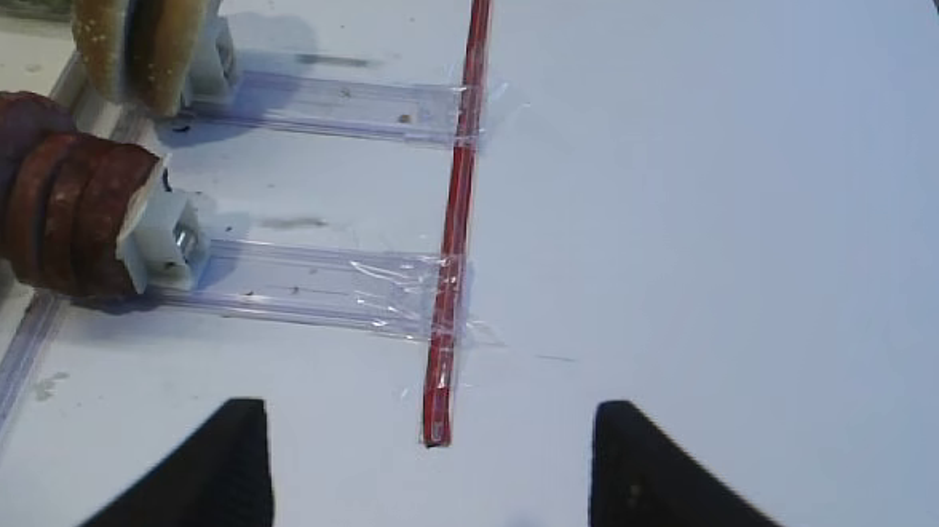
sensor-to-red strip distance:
12.4 inches.
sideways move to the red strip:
Right 0.2 inches.
